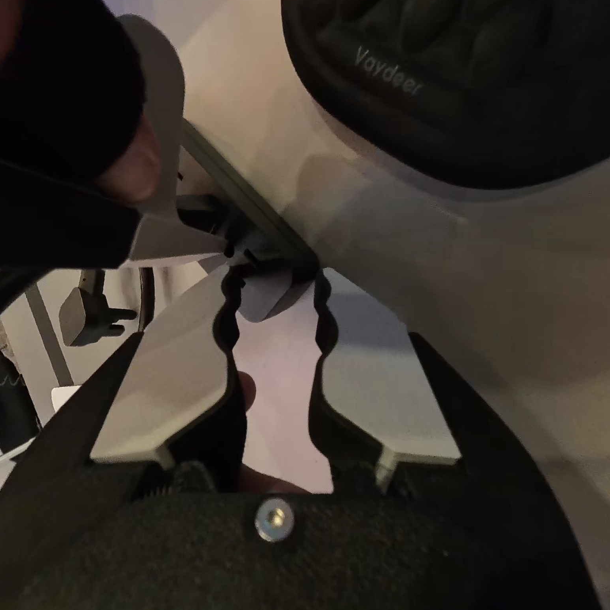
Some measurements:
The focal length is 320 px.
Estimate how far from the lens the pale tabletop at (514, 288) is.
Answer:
Roughly 11.3 centimetres
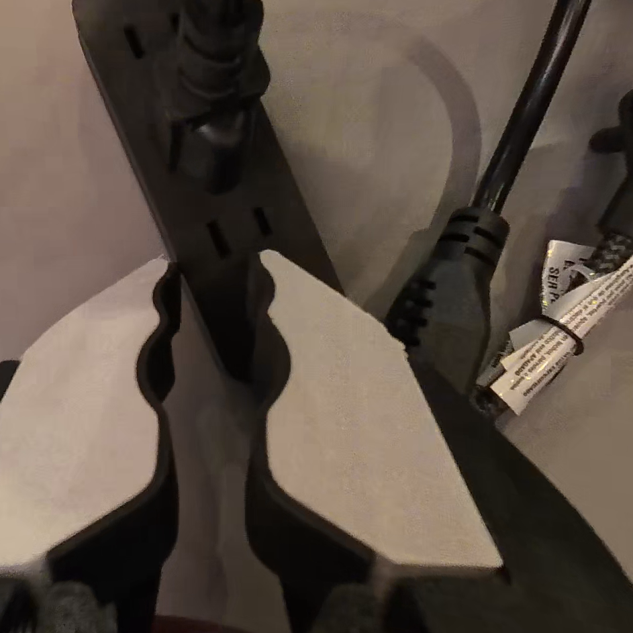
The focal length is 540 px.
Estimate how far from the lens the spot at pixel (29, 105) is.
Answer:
Roughly 15.0 centimetres
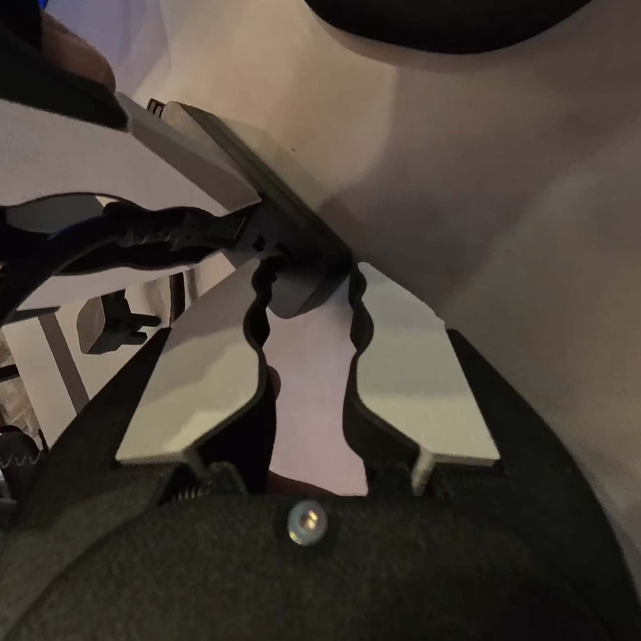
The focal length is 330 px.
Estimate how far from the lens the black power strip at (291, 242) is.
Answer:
Roughly 13.3 centimetres
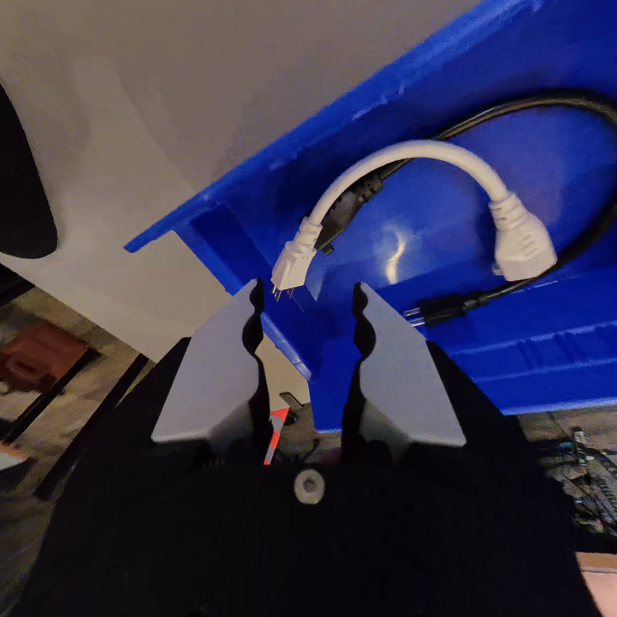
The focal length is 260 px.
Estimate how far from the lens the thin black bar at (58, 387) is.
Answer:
Roughly 179.6 centimetres
